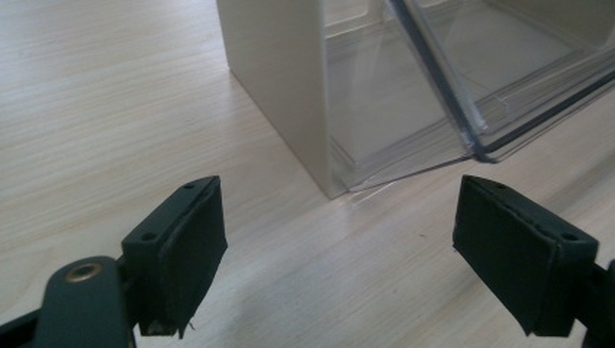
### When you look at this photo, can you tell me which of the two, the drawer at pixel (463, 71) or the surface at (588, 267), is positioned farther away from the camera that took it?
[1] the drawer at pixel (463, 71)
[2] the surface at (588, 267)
1

